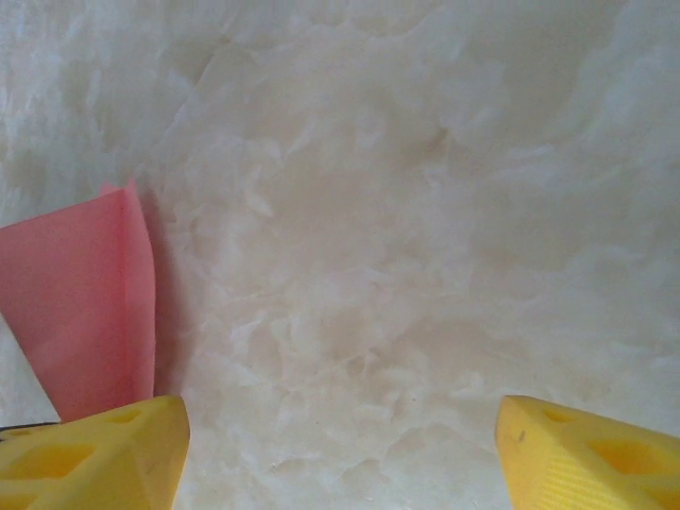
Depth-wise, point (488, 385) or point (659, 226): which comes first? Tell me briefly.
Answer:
Point (659, 226), it seems.
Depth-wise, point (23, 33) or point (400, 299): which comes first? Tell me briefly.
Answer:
Point (400, 299), it seems.
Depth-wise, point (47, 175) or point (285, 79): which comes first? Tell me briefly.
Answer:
Point (285, 79), it seems.
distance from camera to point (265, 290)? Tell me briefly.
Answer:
Its depth is about 19.6 cm.
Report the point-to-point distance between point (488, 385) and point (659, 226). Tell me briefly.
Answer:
It's about 7.0 cm.
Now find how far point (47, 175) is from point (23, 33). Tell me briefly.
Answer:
Best guess: 12.7 cm.
